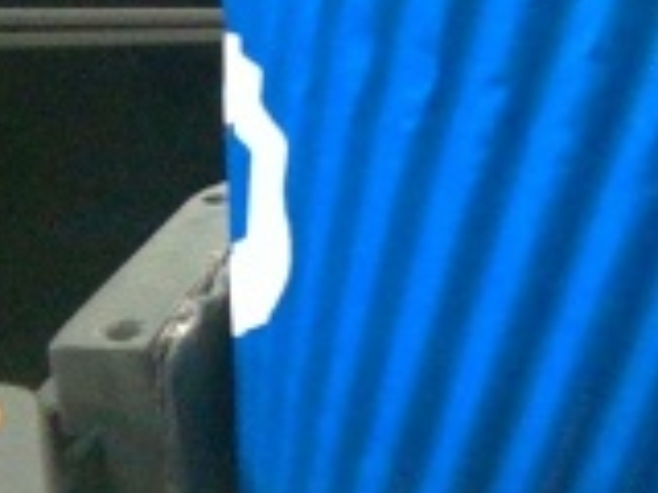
[request] which is nearer, pixel column 10, row 182 or pixel column 339, row 421
[reply] pixel column 339, row 421
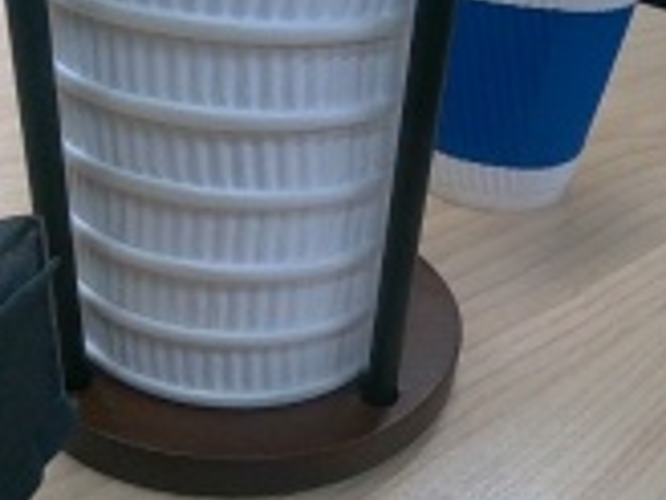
[request] which is nearer, pixel column 18, row 396 or pixel column 302, row 396
[reply] pixel column 18, row 396
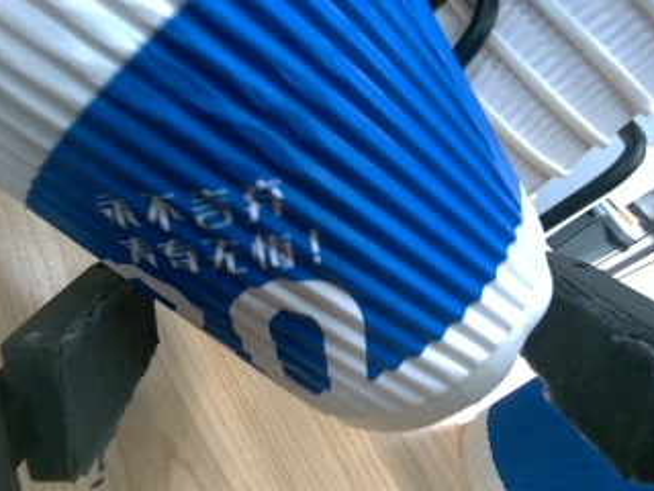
[request] which is nearer, pixel column 229, row 52 or pixel column 52, row 283
[reply] pixel column 229, row 52
